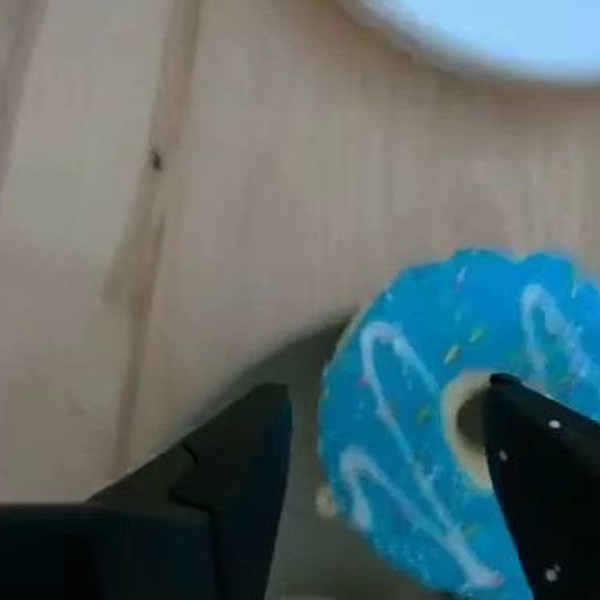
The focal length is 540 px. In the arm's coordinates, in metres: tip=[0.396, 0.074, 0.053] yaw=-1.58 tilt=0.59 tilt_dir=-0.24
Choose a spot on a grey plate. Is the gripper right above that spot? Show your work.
Grey plate: at (325, 564)
Spot straight below the gripper: (379, 395)
Offset right in the image ≈ -0.005 m
Offset up in the image ≈ -0.045 m
Image right, in the arm's axes = (cos(yaw), sin(yaw)) = (cos(-1.58), sin(-1.58)) = (-0.009, -1.000)
Image up, in the arm's axes = (-sin(yaw), cos(yaw)) = (1.000, -0.009)
Move = offset right × image right + offset up × image up = -0.005 × (-0.009, -1.000) + (-0.045) × (1.000, -0.009) = (-0.045, 0.005) m
Target = tip + move = (0.396, 0.074) + (-0.045, 0.005) = (0.351, 0.079) m
Distance to move = √((-0.045)² + 0.005²) = 0.045 m
Lined up (within 0.02 m)? 0.045 ≥ 0.02, so no
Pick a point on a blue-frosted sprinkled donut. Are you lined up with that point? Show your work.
Blue-frosted sprinkled donut: at (485, 314)
Spot straight below the gripper: (379, 395)
Offset right in the image ≈ 0.023 m
Offset up in the image ≈ 0.018 m
Image right, in the arm's axes = (cos(yaw), sin(yaw)) = (cos(-1.58), sin(-1.58)) = (-0.009, -1.000)
Image up, in the arm's axes = (-sin(yaw), cos(yaw)) = (1.000, -0.009)
Move = offset right × image right + offset up × image up = 0.023 × (-0.009, -1.000) + 0.018 × (1.000, -0.009) = (0.018, -0.023) m
Target = tip + move = (0.396, 0.074) + (0.018, -0.023) = (0.414, 0.051) m
Distance to move = √(0.018² + (-0.023)²) = 0.029 m
Lined up (within 0.02 m)? 0.029 ≥ 0.02, so no
